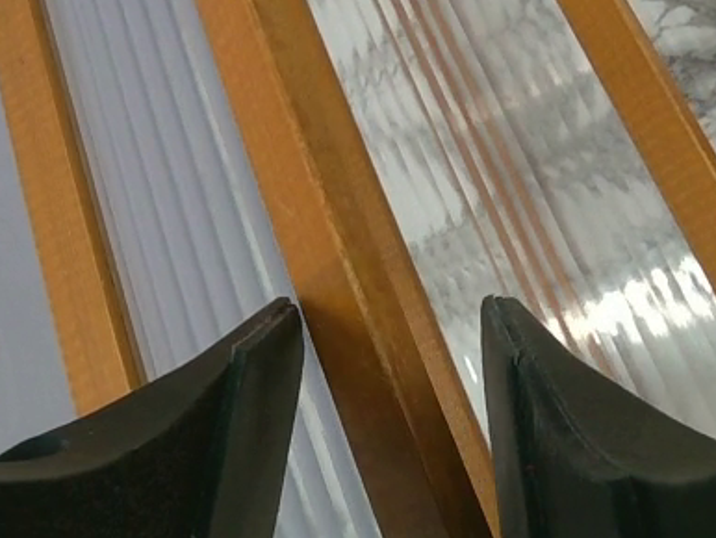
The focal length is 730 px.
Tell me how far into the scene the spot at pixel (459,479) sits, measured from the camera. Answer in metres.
0.131 metres.
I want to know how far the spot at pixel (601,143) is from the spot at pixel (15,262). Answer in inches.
13.5 inches.
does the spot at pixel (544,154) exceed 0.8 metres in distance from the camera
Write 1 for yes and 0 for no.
0
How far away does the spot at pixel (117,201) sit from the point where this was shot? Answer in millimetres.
175 millimetres.
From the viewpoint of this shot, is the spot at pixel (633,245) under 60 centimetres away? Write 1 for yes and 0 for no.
1
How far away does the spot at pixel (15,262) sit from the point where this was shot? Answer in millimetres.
434 millimetres.
